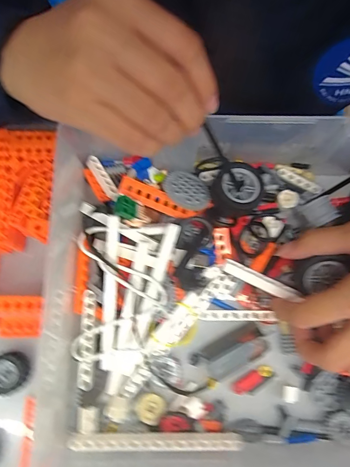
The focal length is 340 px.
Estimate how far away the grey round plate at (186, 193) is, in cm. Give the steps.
Opposite edges: (163, 190), (208, 190)
Physical size ≈ 3.8 cm
Size in pixels = 208 - 163 = 45 px
Distance = focal length · physical size / size in pixels = 340 · 3.8 / 45 = 28.7 cm
